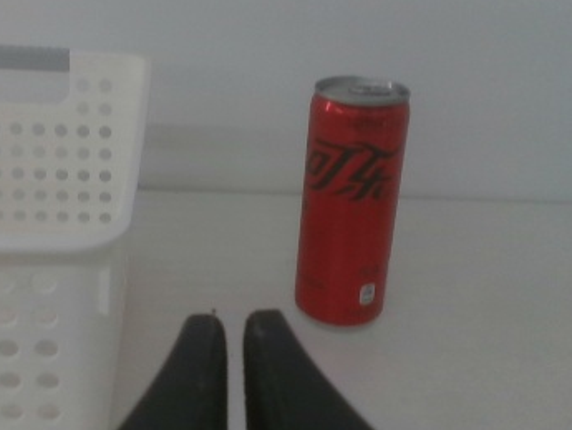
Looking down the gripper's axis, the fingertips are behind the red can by 287 mm.
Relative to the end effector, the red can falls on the right.
